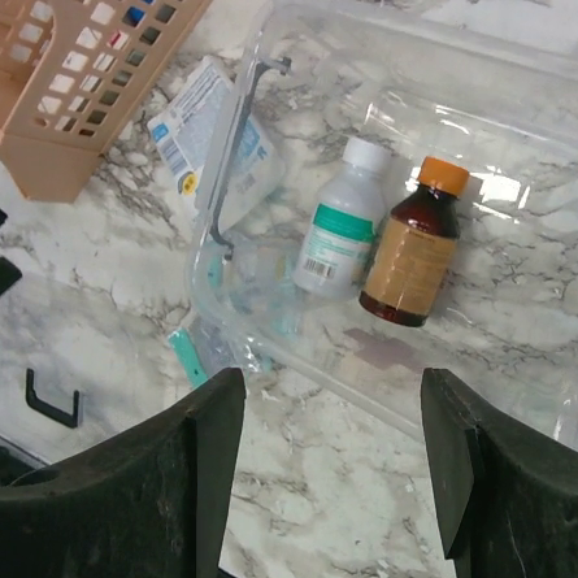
Q1. The barcode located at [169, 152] vs. the brown bottle located at [421, 234]: which is closer to the gripper fingertips?
A1. the brown bottle

Q2. Would advancing the gripper 2.9 inches along its pointing direction leave the fingertips short of the point level with the white bottle located at [334, 256]? True or false?
A2. true

Q3. Seen from the wrist camera, is moving the barcode toward the white bottle located at [334, 256] a move to the right or to the left?
A3. right

Q4. Which way does the barcode have to go in the picture to reach the white bottle located at [334, 256]? Up or down?
A4. down

